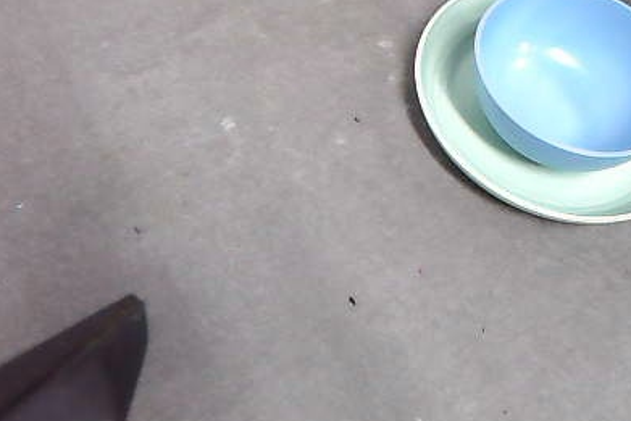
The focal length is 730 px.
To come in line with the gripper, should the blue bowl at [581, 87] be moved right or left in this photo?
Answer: left
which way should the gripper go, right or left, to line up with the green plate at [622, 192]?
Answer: right
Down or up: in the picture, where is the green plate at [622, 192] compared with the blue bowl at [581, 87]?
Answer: down
